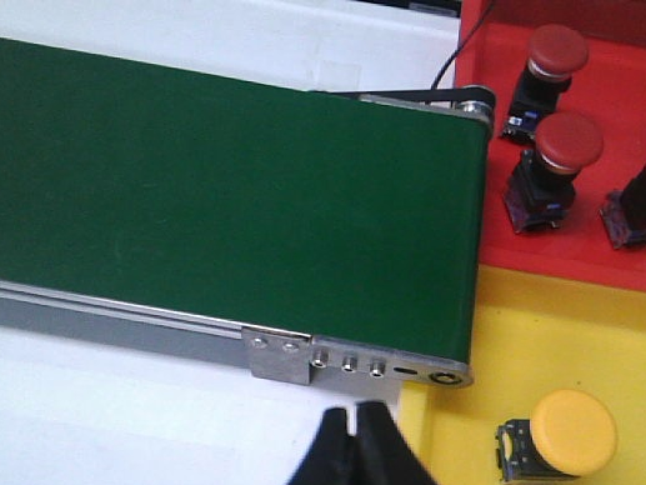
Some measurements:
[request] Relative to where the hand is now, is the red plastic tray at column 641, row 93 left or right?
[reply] right
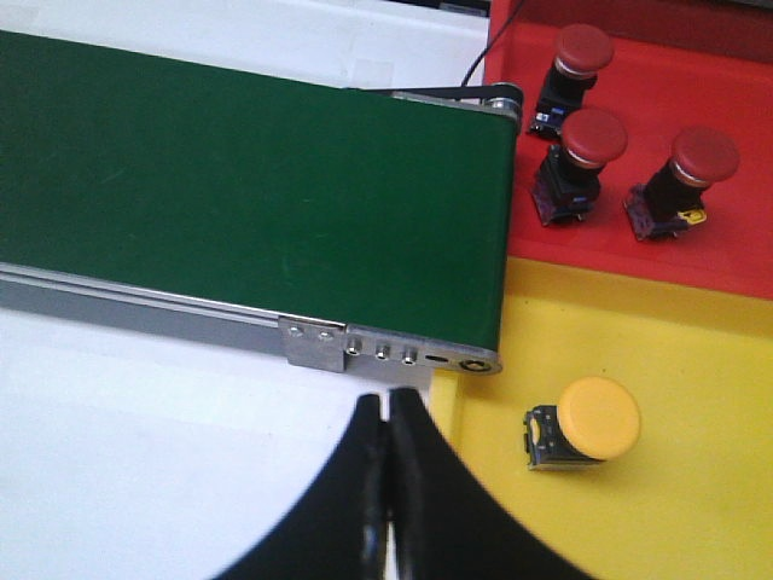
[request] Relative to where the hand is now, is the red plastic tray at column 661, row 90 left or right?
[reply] right
